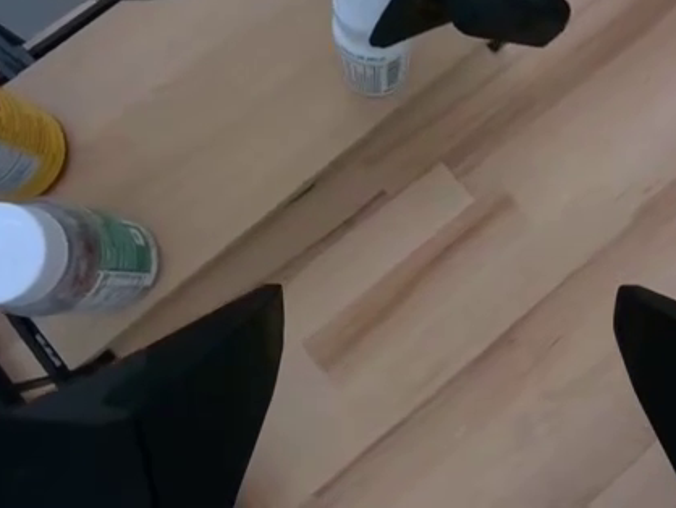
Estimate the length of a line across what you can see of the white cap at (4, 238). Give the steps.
Actual span ≈ 5.0 cm
Endpoints: (4, 203), (4, 304)
Span in pixels = 304 - 203 = 101 px
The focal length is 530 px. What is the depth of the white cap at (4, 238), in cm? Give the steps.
Distance = focal length × actual span / span in pixels = 530 × 5.0 / 101 = 26.2 cm
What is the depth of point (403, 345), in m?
0.41
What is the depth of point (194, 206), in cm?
37.0
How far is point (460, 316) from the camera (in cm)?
41.2
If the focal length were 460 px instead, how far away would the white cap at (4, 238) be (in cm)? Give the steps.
Distance = focal length × actual span / span in pixels = 460 × 5.0 / 101 = 22.8 cm
